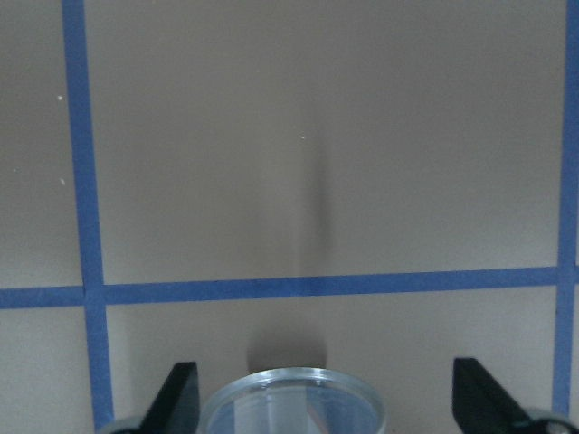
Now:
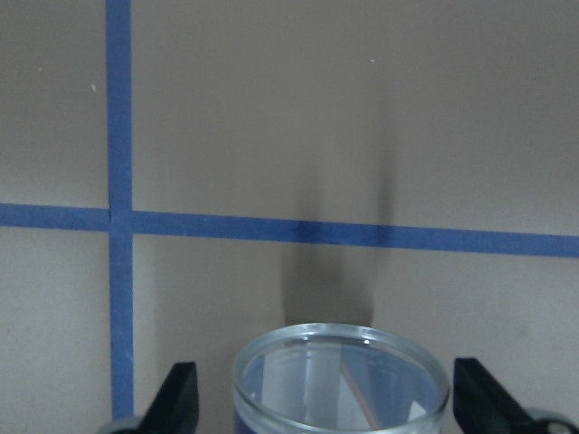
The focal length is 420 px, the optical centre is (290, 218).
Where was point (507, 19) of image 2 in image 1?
[413, 93]
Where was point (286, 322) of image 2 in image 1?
[249, 371]
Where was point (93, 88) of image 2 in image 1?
[62, 182]
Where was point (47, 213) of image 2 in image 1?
[28, 295]
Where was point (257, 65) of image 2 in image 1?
[203, 150]
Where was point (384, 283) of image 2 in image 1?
[335, 327]
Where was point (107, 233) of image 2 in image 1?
[82, 307]
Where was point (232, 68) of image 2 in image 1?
[182, 154]
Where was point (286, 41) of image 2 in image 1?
[226, 127]
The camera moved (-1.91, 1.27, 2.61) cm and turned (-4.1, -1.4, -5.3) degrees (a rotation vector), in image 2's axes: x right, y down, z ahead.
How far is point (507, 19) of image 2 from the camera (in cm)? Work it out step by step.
Match in image 1: (413, 93)
Lens distortion: small
Corrected for the turn = (413, 93) rotated by (4.1, 1.4, 5.3) degrees = (440, 71)
Disparity in x = 440 - 507 = -67 px
Pixels from centre = 440 - 290 = 150 px
Depth = (focal length * move right - pixels from centre * move ahead) / disparity = (420 * (-1.91) - 150 * 2.61) / (-67) = (-802.2 - 391.5) / (-67) = -1193.7 / (-67) = 17.8 cm
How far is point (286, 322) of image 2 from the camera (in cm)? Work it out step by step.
Match in image 1: (249, 371)
Lens distortion: small
Corrected for the turn = (249, 371) rotated by (4.1, 1.4, 5.3) degrees = (248, 334)
Disparity in x = 248 - 286 = -38 px
Pixels from centre = 248 - 290 = -42 px
Depth = (focal length * move right - pixels from centre * move ahead) / disparity = (420 * (-1.91) - (-42) * 2.61) / (-38) = (-802.2 - (-109.62)) / (-38) = -692.58 / (-38) = 18.2 cm
